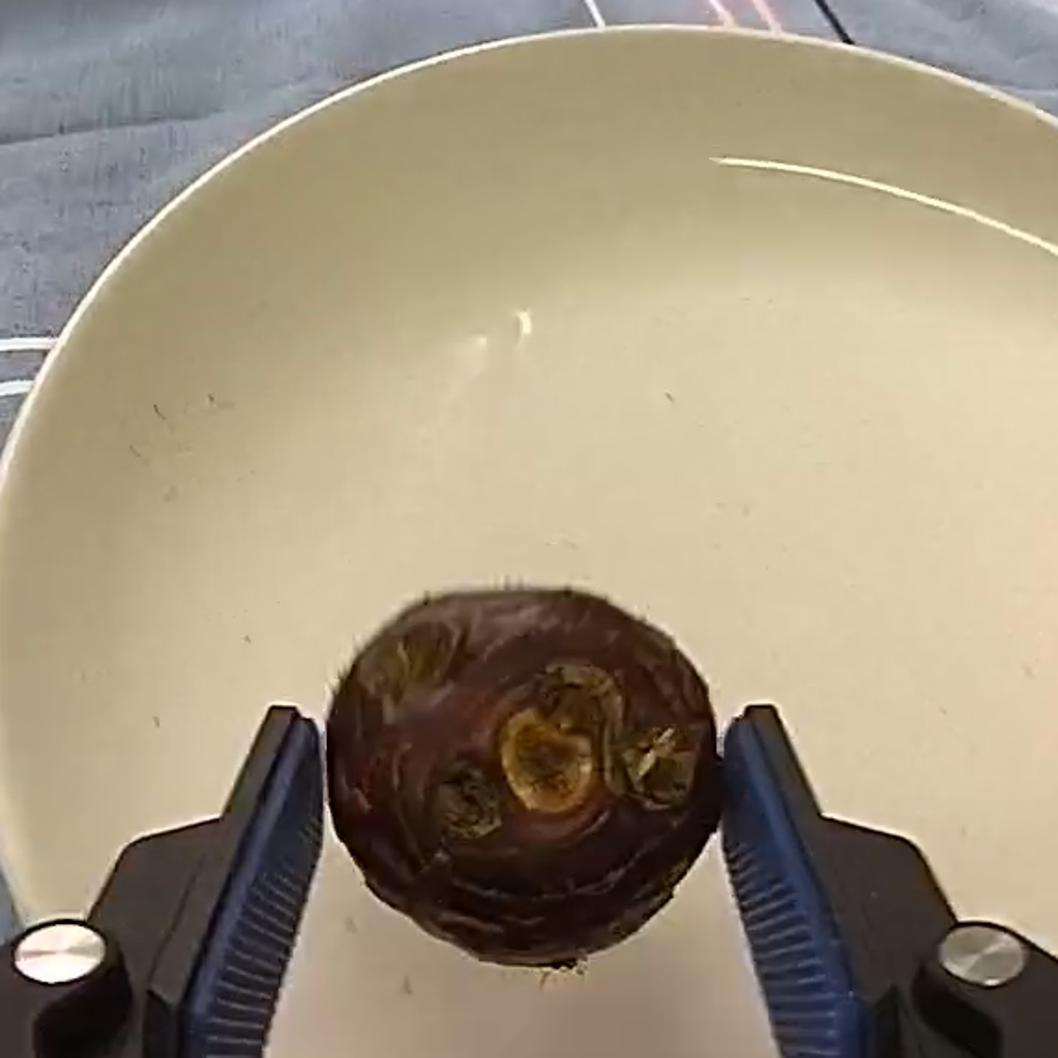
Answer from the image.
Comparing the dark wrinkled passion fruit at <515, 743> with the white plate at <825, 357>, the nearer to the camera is the dark wrinkled passion fruit.
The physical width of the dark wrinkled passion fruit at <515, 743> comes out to 4 cm.
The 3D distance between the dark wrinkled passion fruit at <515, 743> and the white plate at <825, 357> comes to 14 cm.
